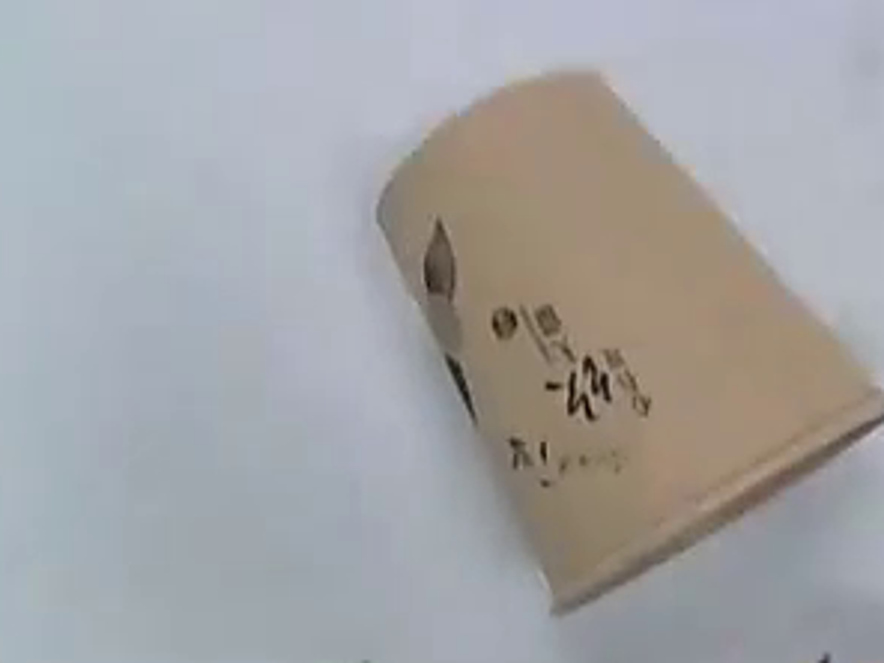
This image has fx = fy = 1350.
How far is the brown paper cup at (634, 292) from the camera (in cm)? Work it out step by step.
Actual size ≈ 5.7 cm
Opposite edges: (463, 398), (735, 230)
Size in the image = sqrt((735 - 463)^2 + (398 - 230)^2) = 320 px
Distance = focal length * actual size / size in the image = 1350 * 5.7 / 320 = 24.0 cm
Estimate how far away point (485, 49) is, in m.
0.272
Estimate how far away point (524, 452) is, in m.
0.239
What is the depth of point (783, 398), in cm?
21.9
